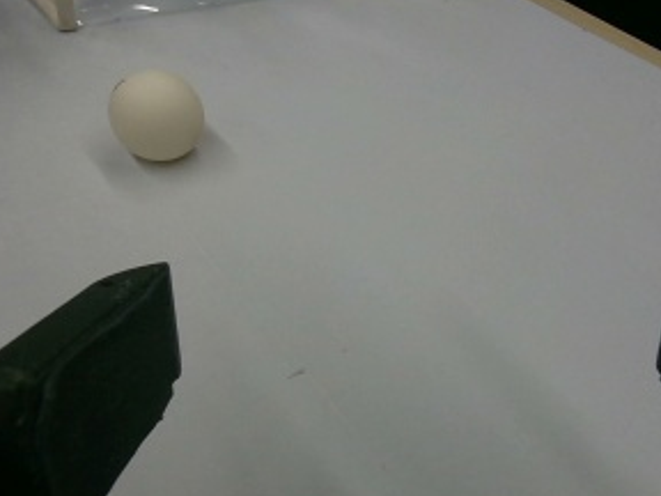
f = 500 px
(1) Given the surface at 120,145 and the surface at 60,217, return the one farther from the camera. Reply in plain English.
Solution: The surface at 120,145 is the more distant one.
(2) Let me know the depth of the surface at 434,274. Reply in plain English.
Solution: Looks like 20.6 centimeters.
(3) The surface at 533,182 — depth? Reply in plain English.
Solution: 25.5 centimeters or so.
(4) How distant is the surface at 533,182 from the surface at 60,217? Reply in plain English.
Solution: Just about 22.1 centimeters.
